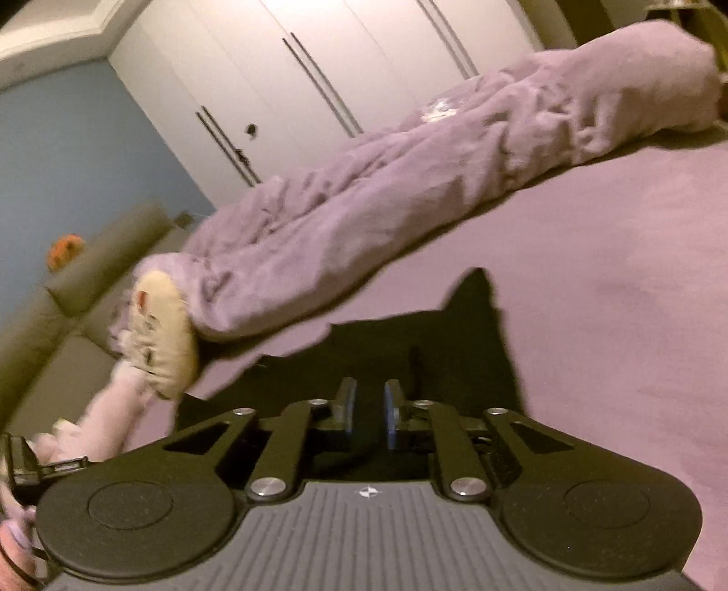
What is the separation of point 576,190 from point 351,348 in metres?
0.374

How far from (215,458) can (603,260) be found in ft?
1.150

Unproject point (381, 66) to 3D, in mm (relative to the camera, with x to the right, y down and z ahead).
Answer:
(74, -1397, 1613)

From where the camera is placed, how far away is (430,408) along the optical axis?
96 millimetres

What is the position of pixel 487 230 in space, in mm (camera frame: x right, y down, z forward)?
(168, -109, 451)

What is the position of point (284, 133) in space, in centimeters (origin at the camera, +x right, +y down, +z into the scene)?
(-54.5, -112.3, 195.2)

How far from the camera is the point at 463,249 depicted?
1.481 feet

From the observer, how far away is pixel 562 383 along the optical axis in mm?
226

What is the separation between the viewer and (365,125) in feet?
6.141

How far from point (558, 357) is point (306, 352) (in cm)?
34.0

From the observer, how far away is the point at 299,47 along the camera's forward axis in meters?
1.566

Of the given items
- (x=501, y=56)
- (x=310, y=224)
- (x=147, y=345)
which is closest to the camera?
(x=310, y=224)

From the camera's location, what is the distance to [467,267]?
1.368 ft

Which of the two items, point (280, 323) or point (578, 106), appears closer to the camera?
point (578, 106)

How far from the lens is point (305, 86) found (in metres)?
1.736

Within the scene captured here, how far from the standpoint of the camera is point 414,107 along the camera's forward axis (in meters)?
1.745

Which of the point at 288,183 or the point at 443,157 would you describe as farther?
the point at 288,183

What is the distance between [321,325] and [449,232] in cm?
24.7

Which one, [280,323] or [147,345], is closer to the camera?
[280,323]

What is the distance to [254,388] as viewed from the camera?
0.474 metres

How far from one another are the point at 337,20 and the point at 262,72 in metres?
0.576

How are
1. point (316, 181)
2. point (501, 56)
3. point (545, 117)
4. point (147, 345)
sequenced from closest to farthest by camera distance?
point (545, 117) < point (147, 345) < point (316, 181) < point (501, 56)

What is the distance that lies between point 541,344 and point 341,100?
201.1 cm
